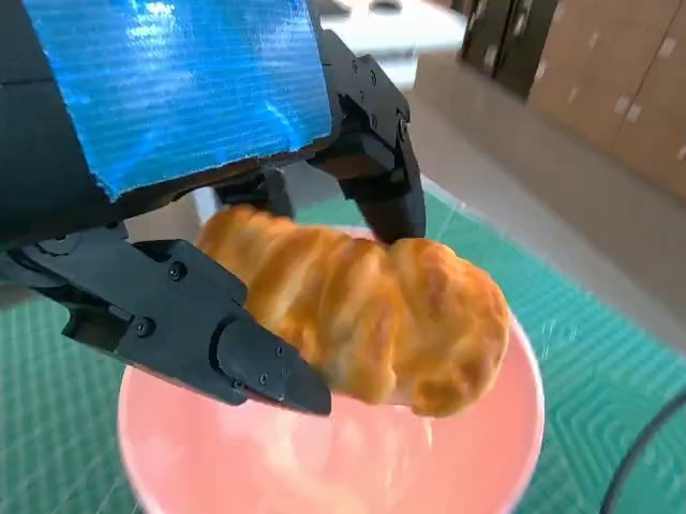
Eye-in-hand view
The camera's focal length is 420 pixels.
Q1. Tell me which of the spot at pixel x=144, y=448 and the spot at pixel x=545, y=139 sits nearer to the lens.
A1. the spot at pixel x=144, y=448

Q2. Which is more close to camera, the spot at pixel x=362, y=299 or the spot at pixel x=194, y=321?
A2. the spot at pixel x=194, y=321

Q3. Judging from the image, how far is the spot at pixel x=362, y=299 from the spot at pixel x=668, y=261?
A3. approximately 1.821 m

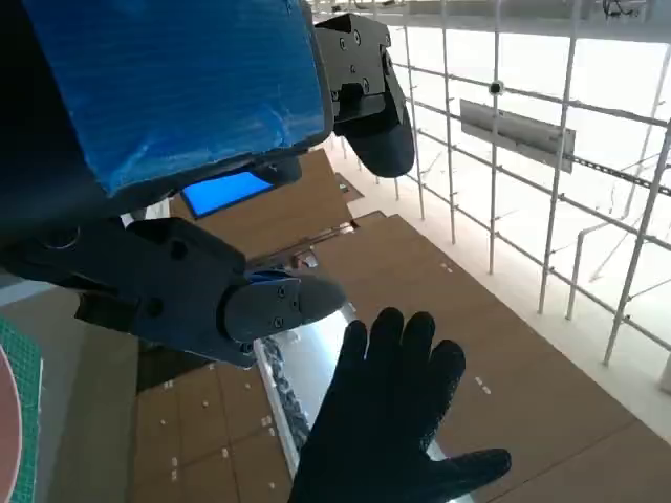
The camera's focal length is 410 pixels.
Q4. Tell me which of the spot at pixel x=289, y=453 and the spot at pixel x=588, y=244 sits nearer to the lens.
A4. the spot at pixel x=289, y=453

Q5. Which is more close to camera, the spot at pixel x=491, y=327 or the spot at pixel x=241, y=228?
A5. the spot at pixel x=491, y=327

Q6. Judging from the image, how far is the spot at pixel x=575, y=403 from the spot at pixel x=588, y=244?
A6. approximately 1.291 m

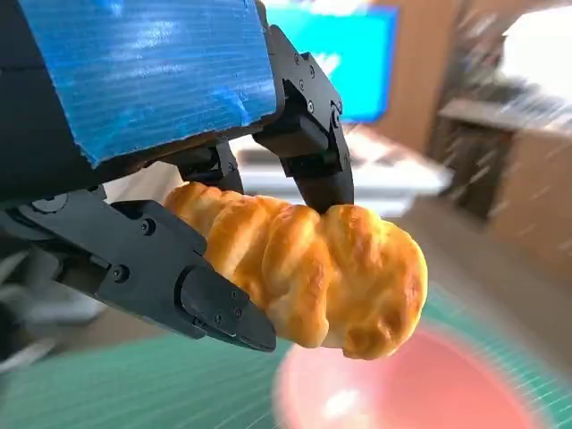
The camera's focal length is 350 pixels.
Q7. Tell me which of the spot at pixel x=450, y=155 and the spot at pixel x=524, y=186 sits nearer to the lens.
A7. the spot at pixel x=524, y=186

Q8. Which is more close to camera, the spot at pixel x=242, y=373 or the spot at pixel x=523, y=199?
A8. the spot at pixel x=242, y=373

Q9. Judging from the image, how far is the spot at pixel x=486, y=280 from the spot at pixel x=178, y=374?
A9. approximately 2.129 m

